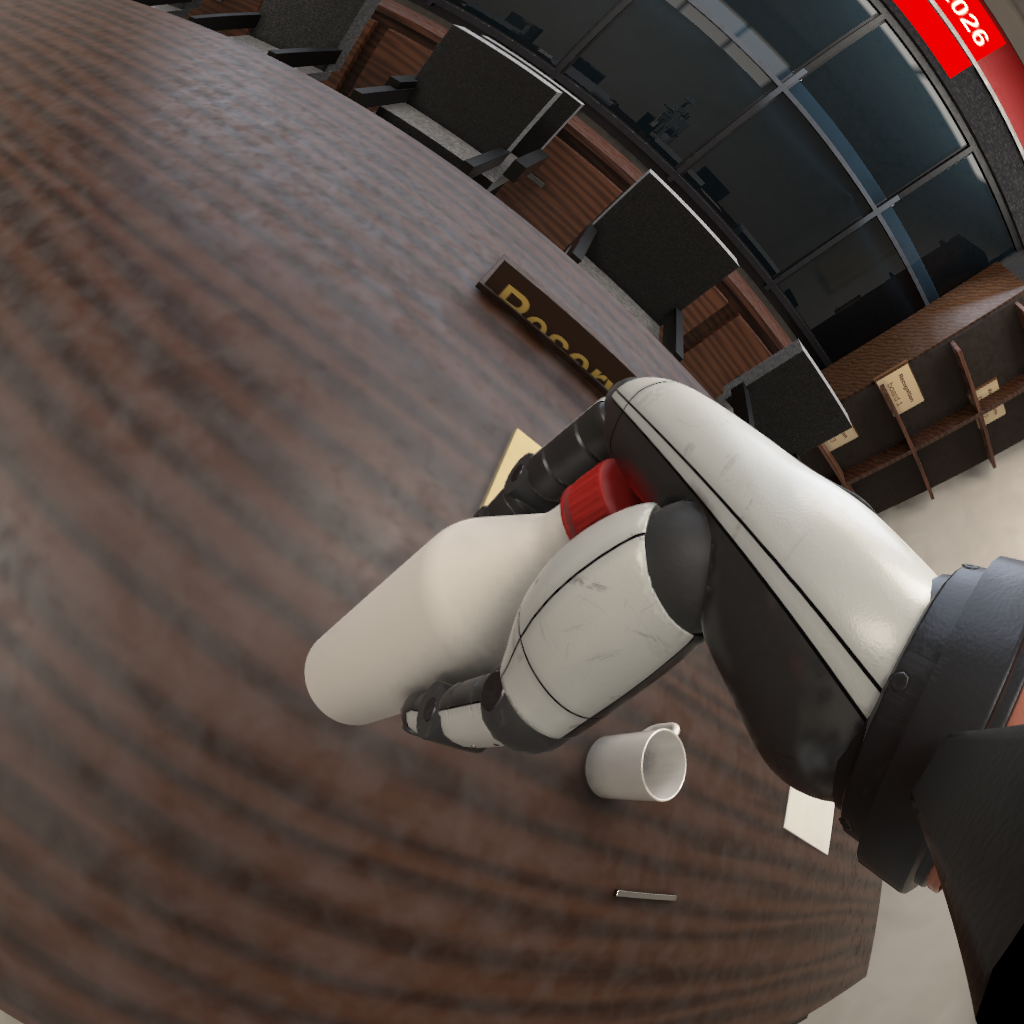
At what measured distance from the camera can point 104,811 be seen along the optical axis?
23.3 cm

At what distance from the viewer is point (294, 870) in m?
0.309

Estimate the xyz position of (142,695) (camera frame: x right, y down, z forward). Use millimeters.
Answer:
(-310, 154, 298)

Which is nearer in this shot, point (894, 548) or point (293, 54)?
point (894, 548)

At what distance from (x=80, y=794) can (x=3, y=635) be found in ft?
0.483

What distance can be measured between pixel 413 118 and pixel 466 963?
242.1 centimetres

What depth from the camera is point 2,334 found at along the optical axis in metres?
0.282

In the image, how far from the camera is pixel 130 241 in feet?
1.360

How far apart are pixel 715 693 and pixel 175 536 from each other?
0.830 meters

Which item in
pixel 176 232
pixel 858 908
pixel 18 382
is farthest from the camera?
pixel 858 908

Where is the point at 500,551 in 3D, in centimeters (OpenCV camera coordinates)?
(-0.4, 1.3, 16.0)

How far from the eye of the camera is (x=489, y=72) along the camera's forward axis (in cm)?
137.1

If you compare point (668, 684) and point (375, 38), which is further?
point (375, 38)

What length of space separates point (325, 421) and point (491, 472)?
229mm

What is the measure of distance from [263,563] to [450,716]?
338 millimetres

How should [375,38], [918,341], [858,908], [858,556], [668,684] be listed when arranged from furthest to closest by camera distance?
[918,341], [375,38], [858,908], [668,684], [858,556]

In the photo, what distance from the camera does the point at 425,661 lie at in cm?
17.8

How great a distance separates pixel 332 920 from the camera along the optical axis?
11.90 inches

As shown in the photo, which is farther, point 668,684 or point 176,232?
point 668,684

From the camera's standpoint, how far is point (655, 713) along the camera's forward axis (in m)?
0.647

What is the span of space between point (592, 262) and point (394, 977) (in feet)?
7.465

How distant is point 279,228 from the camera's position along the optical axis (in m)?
0.575

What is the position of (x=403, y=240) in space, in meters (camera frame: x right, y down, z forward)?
(-0.189, -0.474, 0.731)
